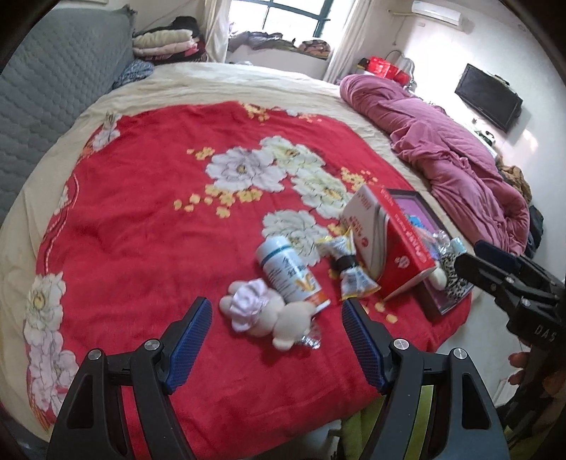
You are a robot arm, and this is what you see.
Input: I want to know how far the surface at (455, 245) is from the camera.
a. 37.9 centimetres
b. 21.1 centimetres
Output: a.
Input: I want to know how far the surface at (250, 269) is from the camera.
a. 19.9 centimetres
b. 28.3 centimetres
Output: b.
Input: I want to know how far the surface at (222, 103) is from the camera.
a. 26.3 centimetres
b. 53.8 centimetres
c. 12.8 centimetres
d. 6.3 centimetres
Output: b.
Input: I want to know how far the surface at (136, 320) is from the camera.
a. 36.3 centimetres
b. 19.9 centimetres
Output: b.
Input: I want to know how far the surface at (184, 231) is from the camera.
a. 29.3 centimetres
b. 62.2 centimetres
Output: a.
